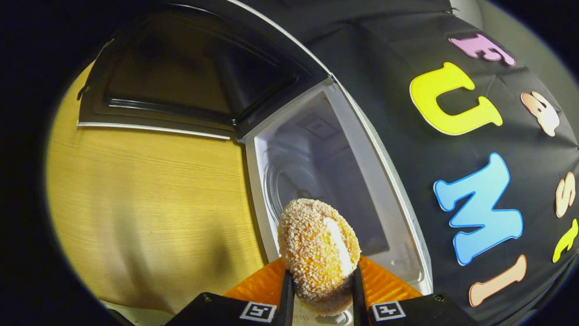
Distance from camera to the surface at (x=476, y=196) minus distance to the surface at (x=417, y=301): what is it? Use cm. Roughly is fine. Tell me briefly.
=> 29 centimetres farther.
Please compute the straight-line distance between the surface at (x=425, y=107) and the surface at (x=464, y=251). Use cm. Roughly is fine. Tell me briefly.
=> Roughly 57 centimetres.
Quick check: how far is the surface at (x=476, y=196) from the surface at (x=298, y=294)? Use cm. Roughly is fine. Tell me briefly.
=> About 62 centimetres.
The surface at (x=285, y=278) or the surface at (x=464, y=251): which one is farther away from the camera? Answer in a sentence.
=> The farther one is the surface at (x=464, y=251).
